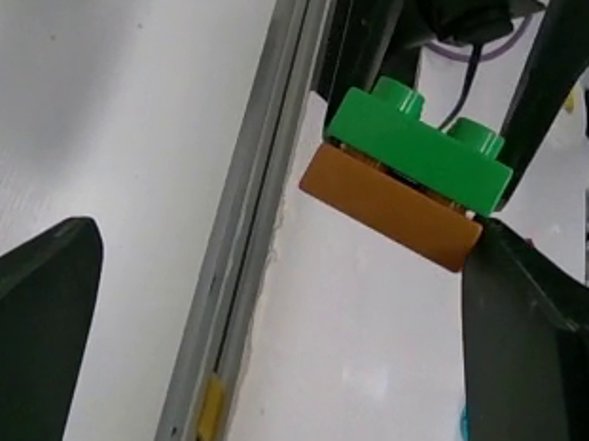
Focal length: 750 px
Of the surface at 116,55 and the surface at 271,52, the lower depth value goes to the surface at 116,55.
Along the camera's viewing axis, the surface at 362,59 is 148 millimeters out.
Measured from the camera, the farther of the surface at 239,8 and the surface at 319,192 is the surface at 239,8.
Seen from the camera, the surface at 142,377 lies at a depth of 397 millimeters.
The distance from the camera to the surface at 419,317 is 599 millimeters.
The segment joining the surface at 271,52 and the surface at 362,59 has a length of 376 millimeters.
